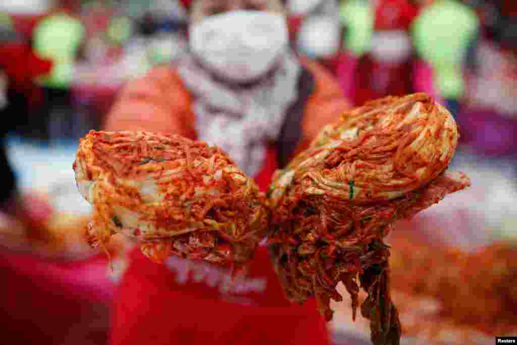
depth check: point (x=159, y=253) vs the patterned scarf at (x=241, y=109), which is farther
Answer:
patterned scarf at (x=241, y=109)
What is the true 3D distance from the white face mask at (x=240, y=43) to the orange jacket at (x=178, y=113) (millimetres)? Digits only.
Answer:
165
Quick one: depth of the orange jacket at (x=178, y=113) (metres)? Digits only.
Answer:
1.218
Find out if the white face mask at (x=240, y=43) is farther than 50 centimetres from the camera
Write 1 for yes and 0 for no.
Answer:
1
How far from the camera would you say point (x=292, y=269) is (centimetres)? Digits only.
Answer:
101.0
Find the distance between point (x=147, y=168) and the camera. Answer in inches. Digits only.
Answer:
34.9
